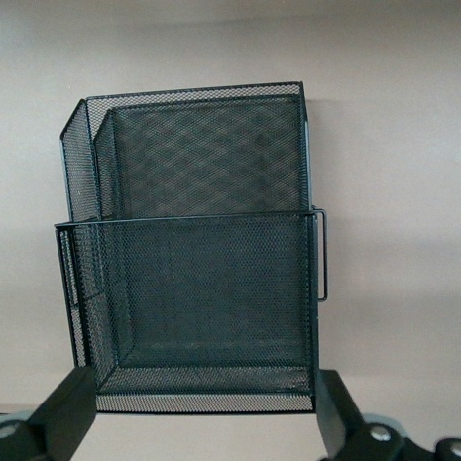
The side of the gripper that the basket seen at <197, 288> is on is the left.
Ignoring sideways offset, the basket seen at <197, 288> is ahead of the fingertips along the gripper's pointing direction by 0.35 m.
